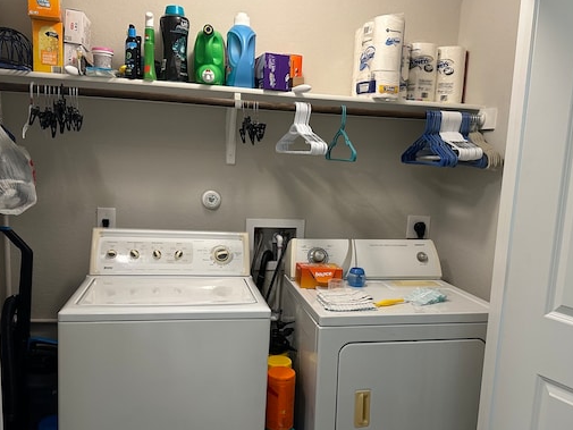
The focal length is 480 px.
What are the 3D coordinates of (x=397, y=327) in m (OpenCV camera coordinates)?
(0.41, 0.41, 1.74)

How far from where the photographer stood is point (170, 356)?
163 centimetres

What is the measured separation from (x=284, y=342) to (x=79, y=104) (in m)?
1.39

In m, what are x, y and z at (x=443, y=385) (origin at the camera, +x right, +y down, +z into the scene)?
(0.59, 0.64, 1.79)

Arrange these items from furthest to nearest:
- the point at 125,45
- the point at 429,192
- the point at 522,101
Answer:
the point at 429,192, the point at 125,45, the point at 522,101

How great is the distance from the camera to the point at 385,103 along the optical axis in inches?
82.1

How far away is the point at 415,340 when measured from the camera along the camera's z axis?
5.78ft

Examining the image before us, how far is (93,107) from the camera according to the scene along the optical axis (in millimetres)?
2180

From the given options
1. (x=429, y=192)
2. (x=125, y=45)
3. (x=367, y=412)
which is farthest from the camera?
(x=429, y=192)

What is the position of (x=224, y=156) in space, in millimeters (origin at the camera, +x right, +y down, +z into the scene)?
(-295, -279, 2315)

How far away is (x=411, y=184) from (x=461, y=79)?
1.83 feet

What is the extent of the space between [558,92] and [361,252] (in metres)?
1.12

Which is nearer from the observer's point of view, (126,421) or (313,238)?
(126,421)

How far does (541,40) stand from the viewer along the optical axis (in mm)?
1394

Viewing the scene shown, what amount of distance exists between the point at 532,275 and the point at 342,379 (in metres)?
0.74

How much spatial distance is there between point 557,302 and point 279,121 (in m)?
1.47

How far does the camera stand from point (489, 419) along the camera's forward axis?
155cm

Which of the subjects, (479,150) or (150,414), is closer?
(150,414)

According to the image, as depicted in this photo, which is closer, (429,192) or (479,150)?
(479,150)

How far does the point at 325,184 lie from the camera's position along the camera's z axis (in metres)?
2.44

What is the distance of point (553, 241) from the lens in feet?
4.35

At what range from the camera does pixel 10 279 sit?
217 cm

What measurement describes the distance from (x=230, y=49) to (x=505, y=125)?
46.9 inches
